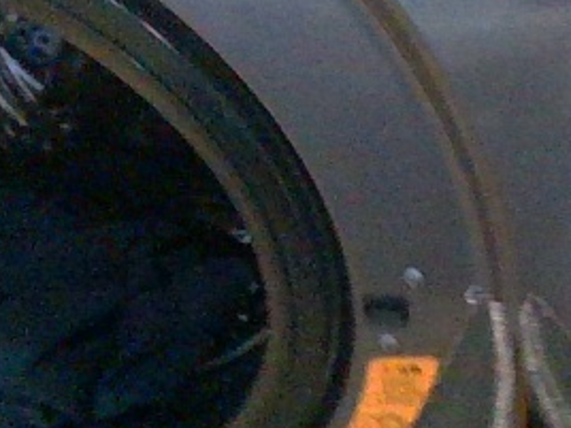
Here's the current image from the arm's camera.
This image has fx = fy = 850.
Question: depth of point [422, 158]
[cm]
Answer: 29 cm.

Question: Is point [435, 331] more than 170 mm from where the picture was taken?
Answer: Yep.

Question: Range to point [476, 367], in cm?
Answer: 8 cm.

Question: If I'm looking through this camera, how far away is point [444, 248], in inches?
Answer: 12 in.

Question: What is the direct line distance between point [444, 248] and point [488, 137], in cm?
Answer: 5 cm.

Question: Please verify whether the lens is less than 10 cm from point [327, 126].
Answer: Nope.

